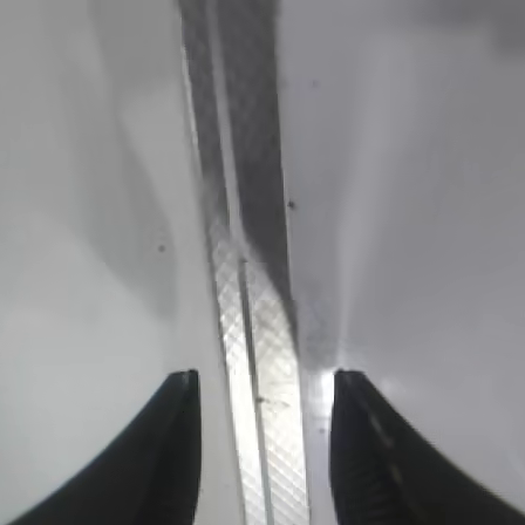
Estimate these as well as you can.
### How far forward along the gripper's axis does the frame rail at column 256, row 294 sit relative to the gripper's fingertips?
2 cm

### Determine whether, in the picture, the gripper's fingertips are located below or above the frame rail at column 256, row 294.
Below

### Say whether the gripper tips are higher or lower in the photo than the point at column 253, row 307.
Lower

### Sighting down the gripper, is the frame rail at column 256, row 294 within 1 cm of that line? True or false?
False

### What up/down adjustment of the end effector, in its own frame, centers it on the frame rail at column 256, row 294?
Up by 2 cm

